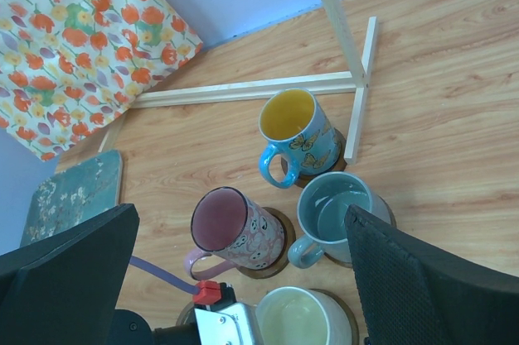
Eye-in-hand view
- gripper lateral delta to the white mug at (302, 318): Right 6.8 cm
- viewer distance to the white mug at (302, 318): 43.3 cm
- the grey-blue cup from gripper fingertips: 35.4 cm
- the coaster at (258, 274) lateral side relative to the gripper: Right
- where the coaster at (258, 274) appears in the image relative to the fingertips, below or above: Below
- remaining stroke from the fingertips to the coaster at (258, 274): 13.4 cm
